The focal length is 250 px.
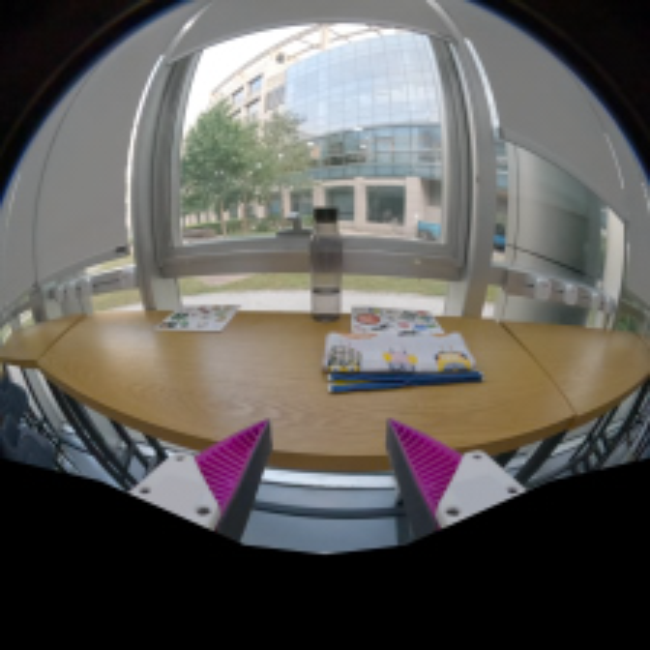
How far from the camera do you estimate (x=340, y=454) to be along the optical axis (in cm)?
26.6

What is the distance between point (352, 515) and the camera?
2.783ft

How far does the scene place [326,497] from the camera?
0.935 meters

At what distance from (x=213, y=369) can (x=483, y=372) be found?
0.479 metres

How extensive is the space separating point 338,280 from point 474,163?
1.530ft

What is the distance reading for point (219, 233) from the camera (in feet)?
2.249

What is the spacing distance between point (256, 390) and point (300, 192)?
0.526 meters

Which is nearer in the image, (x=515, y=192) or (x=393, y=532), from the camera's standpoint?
(x=393, y=532)

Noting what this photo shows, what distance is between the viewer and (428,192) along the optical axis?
584 mm

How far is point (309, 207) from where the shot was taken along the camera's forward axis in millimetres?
641

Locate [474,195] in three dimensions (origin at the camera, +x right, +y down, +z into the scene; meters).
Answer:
(0.371, -0.320, 0.490)

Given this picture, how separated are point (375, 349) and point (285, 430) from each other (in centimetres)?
20.9

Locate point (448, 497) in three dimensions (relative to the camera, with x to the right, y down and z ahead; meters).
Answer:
(0.043, 0.061, 0.065)

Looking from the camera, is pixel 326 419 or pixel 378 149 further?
pixel 378 149

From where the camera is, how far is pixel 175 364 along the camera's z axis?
41.7cm

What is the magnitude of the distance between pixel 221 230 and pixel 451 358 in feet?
2.257

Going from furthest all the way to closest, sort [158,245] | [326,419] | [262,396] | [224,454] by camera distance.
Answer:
[158,245] > [262,396] > [326,419] > [224,454]

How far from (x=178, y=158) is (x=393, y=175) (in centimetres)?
66.1

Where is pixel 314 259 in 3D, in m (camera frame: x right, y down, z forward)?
(-0.022, -0.134, 0.518)

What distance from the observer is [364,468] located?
269mm

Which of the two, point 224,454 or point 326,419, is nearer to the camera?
point 224,454

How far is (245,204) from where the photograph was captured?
0.646 metres

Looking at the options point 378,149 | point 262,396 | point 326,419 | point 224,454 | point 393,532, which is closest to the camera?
point 224,454
